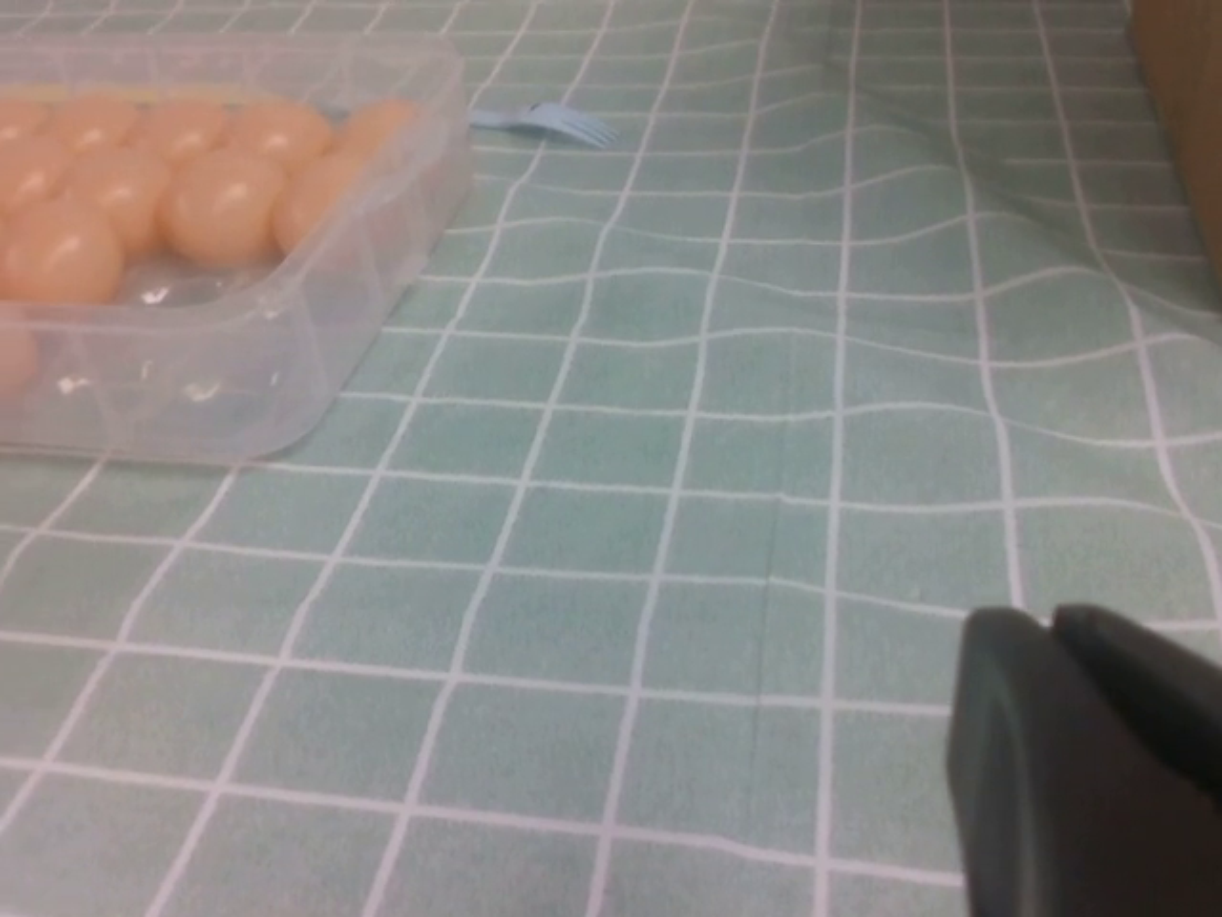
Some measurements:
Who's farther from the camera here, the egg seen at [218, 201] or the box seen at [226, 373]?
The egg.
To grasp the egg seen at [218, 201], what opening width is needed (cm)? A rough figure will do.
4 centimeters.
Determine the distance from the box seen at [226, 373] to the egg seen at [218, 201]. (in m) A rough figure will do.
0.13 meters.
